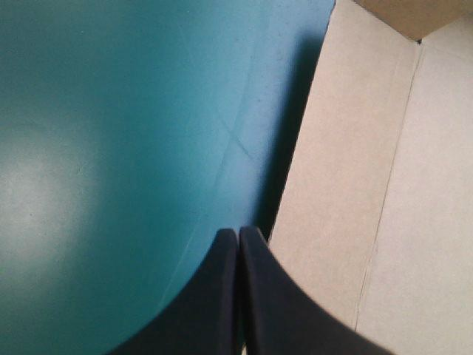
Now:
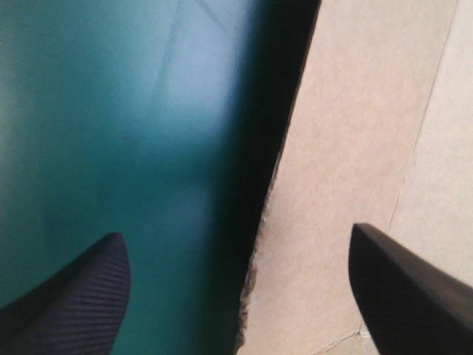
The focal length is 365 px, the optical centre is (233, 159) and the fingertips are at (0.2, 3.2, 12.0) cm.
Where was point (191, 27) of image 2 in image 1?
[234, 156]
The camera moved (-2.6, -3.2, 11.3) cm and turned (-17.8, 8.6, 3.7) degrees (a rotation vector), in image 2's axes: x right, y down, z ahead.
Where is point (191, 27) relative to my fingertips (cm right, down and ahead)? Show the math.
Match in image 1: (234, 156)
Lens distortion: small
Without the rotation = (234, 156) rotated by (17.8, -8.6, -3.7) degrees = (173, 39)
Disparity in x = 173 - 191 = -18 px
Pixels from centre = 173 - 233 = -60 px
Depth = (focal length * move right - pixels from centre * move ahead) / disparity = (365 * (-2.6) - (-60) * 11.3) / (-18) = (-949 - (-678)) / (-18) = -271 / (-18) = 15.1 cm
Right of the camera = (x - centre x) * depth / focal length = (191 - 233) * 15.1 / 365 = -1.7 cm
Down from the camera = (y - centre y) * depth / focal length = (27 - 159) * 15.1 / 365 = -5.5 cm
Offset = (right, down, depth) - fingertips = (-1.7, -5.5, 15.1) - (0.2, 3.2, 12.0) = (-1.9, -8.7, 3.1) cm
Between the fingers? no
